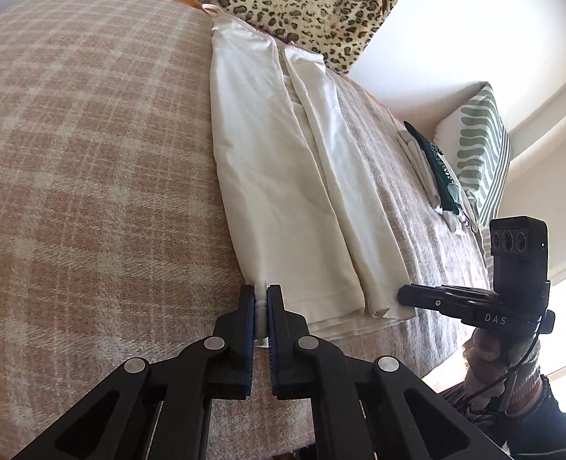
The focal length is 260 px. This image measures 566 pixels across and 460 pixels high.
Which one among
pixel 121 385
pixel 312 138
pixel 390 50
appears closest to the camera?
pixel 121 385

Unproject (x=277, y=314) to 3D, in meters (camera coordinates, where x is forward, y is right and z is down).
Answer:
(0.096, -0.002, 0.033)

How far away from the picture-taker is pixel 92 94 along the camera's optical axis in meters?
0.133

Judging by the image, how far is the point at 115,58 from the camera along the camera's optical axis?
16.0 centimetres

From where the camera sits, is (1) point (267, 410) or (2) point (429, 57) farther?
(2) point (429, 57)

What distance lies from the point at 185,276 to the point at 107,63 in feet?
0.662

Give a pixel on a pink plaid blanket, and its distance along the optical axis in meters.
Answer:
(68, 165), 0.106 meters

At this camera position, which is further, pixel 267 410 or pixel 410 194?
pixel 410 194

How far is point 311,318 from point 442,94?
98.3 centimetres

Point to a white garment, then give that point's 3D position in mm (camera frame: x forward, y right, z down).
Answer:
[286, 165], at (195, 3, -50)

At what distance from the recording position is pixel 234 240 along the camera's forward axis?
0.147 meters

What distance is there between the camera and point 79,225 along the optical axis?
10.1 centimetres

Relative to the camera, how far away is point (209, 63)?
23.1cm

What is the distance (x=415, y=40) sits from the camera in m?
0.539

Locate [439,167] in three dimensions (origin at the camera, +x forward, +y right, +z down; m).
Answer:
(0.476, 0.344, -0.132)

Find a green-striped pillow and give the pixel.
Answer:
(479, 149)

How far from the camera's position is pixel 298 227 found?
0.572 ft

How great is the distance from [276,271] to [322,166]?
0.121 meters

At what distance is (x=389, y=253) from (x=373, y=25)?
1.814 feet

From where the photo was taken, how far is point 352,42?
0.468 metres
